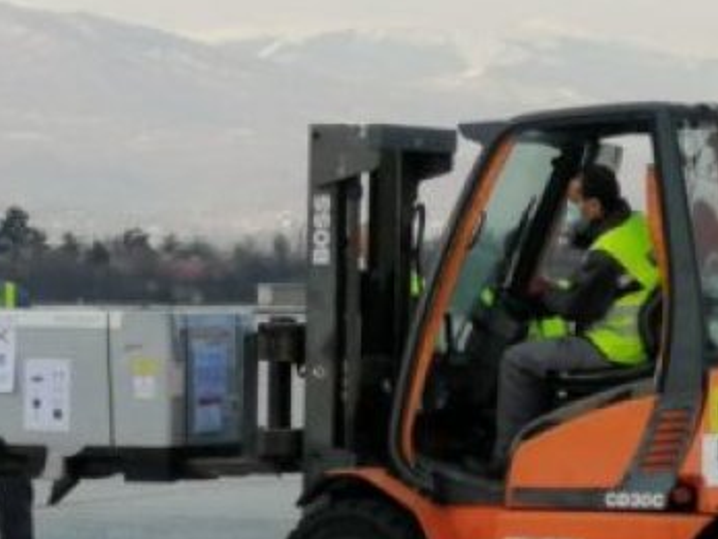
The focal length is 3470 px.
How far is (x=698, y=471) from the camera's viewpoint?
1221 cm

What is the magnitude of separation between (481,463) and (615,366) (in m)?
0.64

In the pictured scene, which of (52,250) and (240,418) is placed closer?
(240,418)

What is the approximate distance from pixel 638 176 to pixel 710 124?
1.04 feet

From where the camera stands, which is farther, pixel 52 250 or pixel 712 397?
pixel 52 250

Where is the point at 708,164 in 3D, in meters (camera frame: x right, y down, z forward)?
(1.25, -0.38, 12.57)

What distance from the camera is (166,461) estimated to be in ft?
44.1

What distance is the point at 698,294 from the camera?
40.3ft

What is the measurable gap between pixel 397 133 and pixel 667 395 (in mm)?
1555

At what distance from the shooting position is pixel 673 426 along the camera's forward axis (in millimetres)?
12273

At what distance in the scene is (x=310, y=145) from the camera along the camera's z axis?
13.1m

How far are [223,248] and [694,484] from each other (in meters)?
47.9

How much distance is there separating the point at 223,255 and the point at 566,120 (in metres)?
45.3

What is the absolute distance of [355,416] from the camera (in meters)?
13.0

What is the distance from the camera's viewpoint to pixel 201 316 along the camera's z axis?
1352cm

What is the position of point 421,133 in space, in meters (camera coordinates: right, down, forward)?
(0.24, -0.52, 13.31)

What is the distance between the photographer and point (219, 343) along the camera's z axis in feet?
44.8

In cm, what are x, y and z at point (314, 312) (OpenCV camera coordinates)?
(-17, 16, 1299)

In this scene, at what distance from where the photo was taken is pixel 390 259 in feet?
43.5

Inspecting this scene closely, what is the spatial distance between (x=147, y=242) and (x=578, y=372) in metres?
42.2
